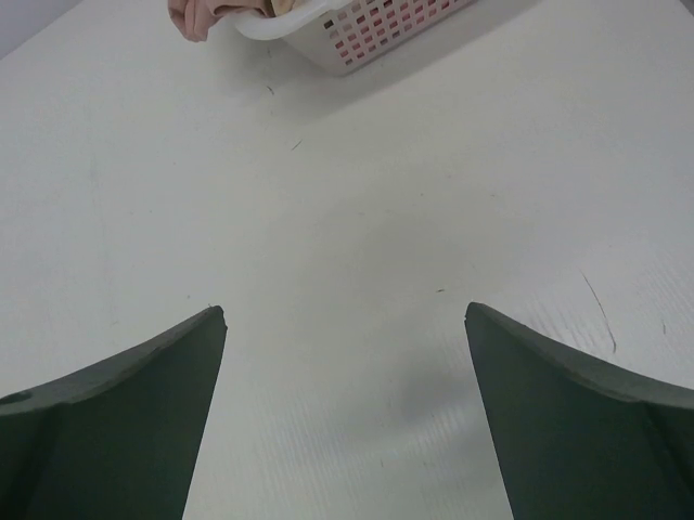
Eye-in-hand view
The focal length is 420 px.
**Let me know the depth of the spot at pixel 480,342. Answer in m. Reply in plain English.**
Seen from the camera, the spot at pixel 480,342 lies at a depth of 0.136 m.

**What depth would a depth sensor at the camera report for the spot at pixel 405,53 in m? Reply in plain English.**
The spot at pixel 405,53 sits 0.341 m from the camera.

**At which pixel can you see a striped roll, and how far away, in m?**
I can't see the striped roll here.

